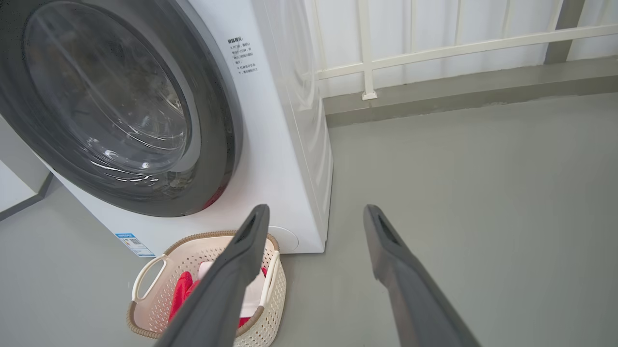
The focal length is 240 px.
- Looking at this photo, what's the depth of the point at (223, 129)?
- 35.8 centimetres
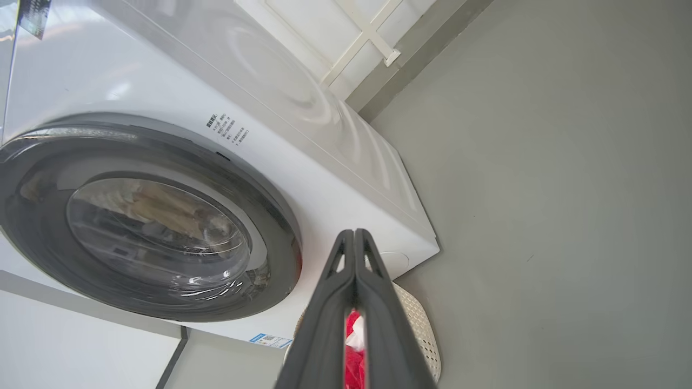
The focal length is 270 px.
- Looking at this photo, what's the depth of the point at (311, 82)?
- 59.3 centimetres
